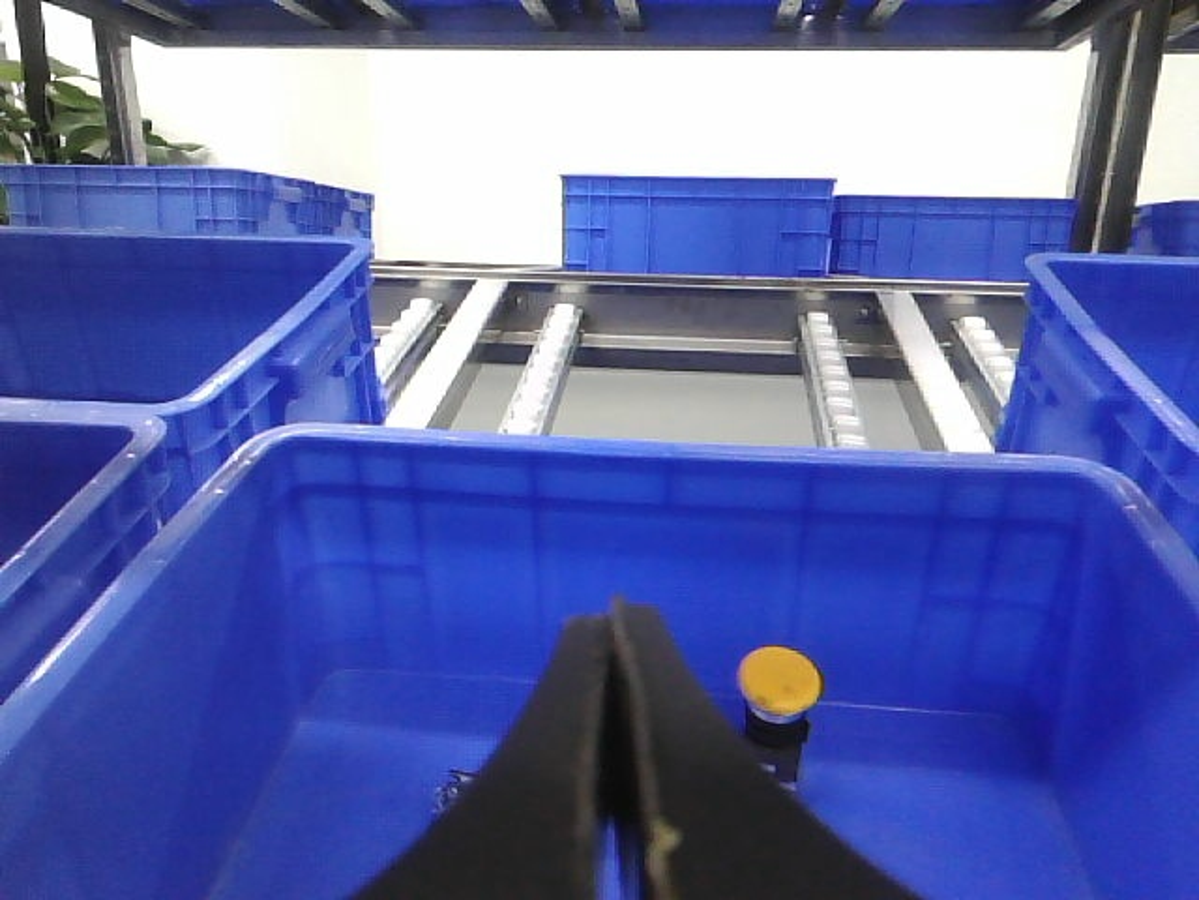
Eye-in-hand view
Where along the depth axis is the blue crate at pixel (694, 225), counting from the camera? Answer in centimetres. 146
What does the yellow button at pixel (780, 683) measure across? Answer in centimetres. 4
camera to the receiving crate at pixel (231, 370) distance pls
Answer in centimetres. 55
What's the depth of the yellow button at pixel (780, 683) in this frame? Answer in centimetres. 43
